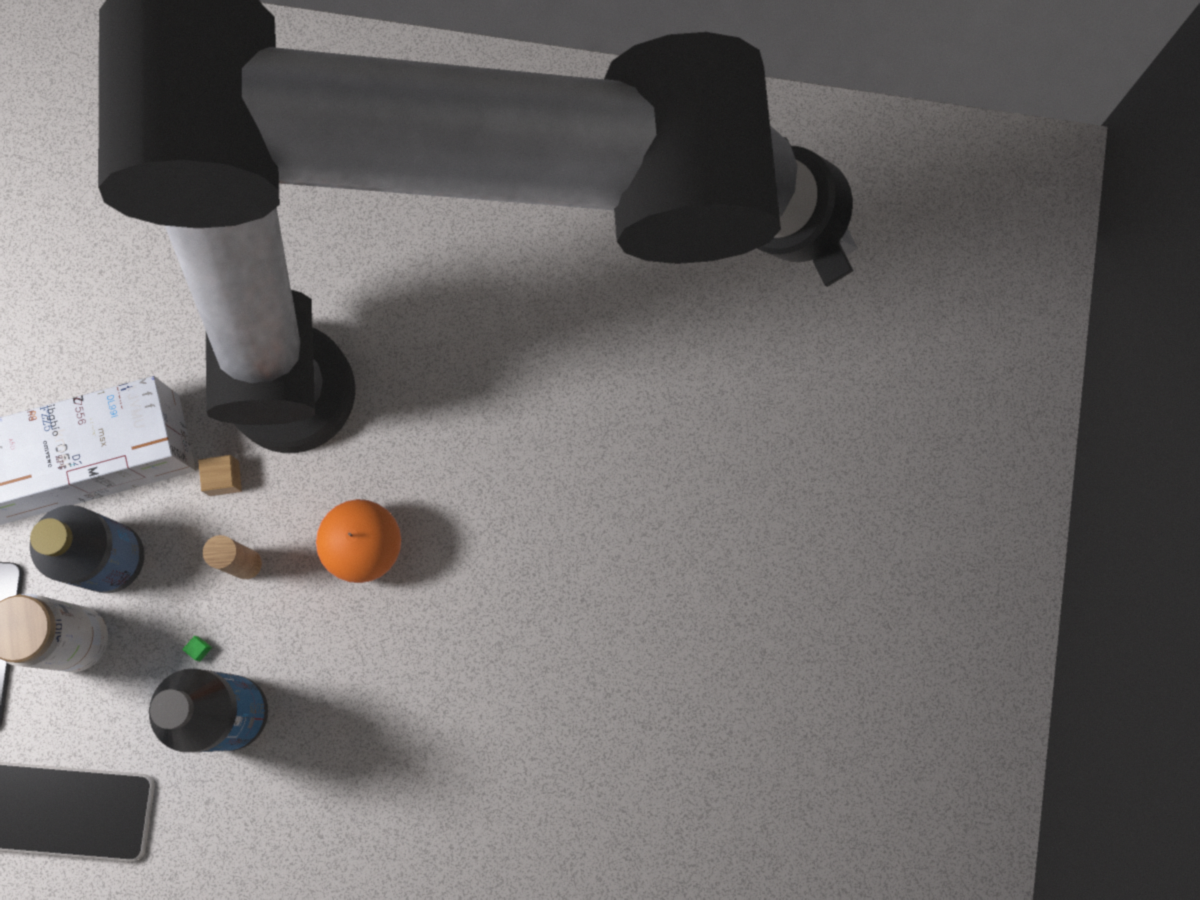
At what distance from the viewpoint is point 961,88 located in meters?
2.230

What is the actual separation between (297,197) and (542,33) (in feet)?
3.410

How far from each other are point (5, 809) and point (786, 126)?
3.155ft

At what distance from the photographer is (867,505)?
1270 mm

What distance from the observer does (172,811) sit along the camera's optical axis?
4.001ft

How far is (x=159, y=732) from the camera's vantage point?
110.2 cm

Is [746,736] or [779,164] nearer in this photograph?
[779,164]

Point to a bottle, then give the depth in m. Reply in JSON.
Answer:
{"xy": [207, 711], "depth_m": 1.095}

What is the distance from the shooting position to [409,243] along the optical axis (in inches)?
52.19

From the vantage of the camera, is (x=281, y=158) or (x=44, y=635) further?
(x=44, y=635)

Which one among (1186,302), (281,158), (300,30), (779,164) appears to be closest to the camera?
(281,158)

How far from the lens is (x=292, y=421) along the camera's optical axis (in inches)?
47.32

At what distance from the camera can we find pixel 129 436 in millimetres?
1215

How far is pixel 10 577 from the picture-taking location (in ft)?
4.117

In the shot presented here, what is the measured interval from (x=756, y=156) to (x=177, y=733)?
2.195 ft

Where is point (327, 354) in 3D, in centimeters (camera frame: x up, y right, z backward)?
(8.8, -25.2, -126.7)

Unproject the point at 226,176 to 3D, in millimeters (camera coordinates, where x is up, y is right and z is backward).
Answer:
(137, -188, -689)

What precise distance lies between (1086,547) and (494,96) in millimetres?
737
